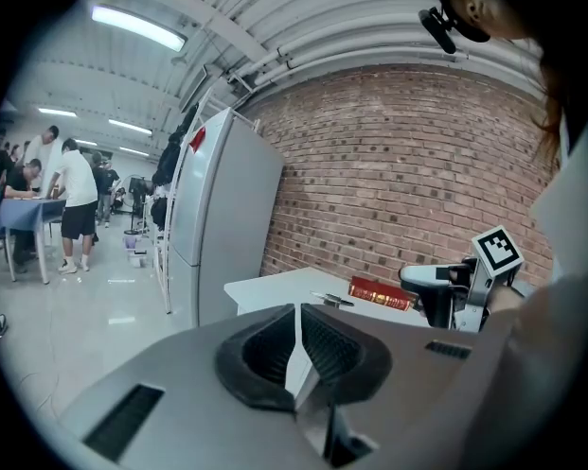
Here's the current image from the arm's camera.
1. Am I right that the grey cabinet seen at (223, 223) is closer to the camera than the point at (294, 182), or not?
yes
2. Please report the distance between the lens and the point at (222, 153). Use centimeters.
about 62.5 centimeters
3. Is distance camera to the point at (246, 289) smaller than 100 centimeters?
yes
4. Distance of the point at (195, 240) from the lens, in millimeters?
about 624 millimeters
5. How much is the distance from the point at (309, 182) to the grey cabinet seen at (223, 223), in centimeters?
about 62.5 centimeters
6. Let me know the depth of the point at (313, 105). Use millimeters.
about 984 millimeters
